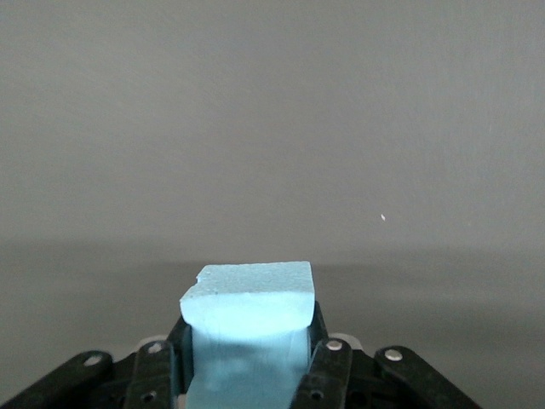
[request] how far is the spot at pixel (334, 374) from the blue block at (249, 311) in real life
[reply] 45 mm.
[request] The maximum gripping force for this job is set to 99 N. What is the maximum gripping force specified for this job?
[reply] The maximum gripping force is 99 N.
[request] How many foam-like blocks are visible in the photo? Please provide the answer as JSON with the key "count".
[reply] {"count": 1}
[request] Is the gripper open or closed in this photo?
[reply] The gripper is closed on an object.
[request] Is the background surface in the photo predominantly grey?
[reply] Yes, it is grey.
